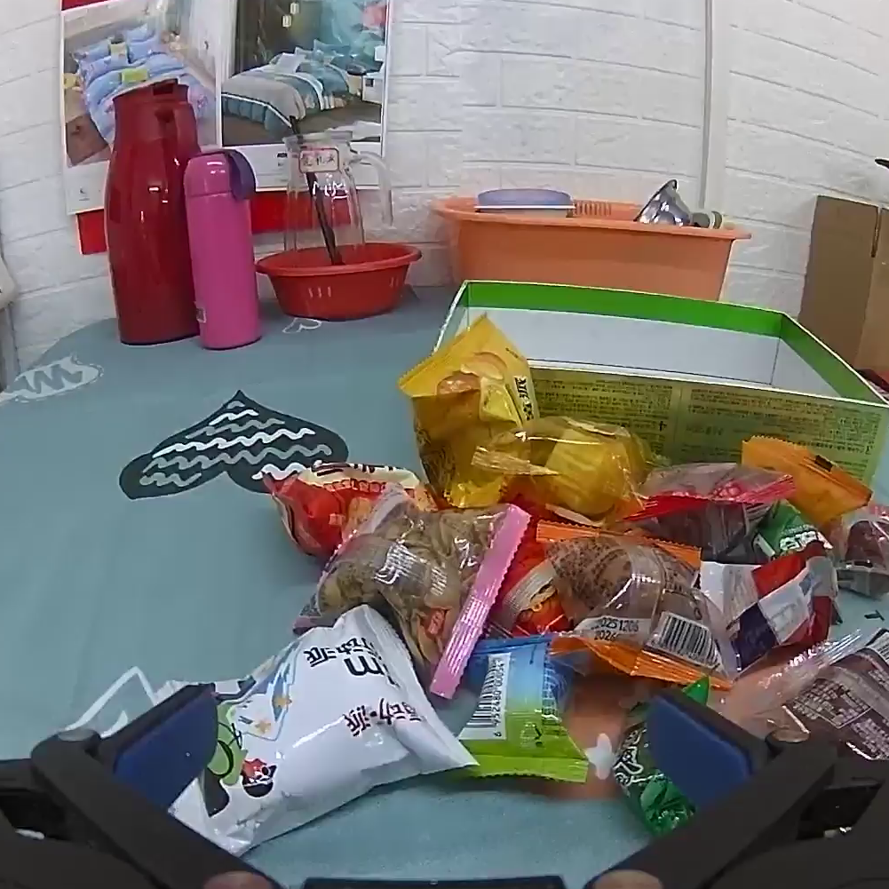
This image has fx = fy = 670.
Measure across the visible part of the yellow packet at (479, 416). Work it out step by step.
Actual span ≈ 6.5 cm
Opposite edges: (421, 459), (531, 378)
Apparent span = √((531 − 421)² + (459 − 378)²) = 137 px
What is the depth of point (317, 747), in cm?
18.6
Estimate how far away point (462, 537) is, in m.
0.251
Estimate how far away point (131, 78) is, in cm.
57.0
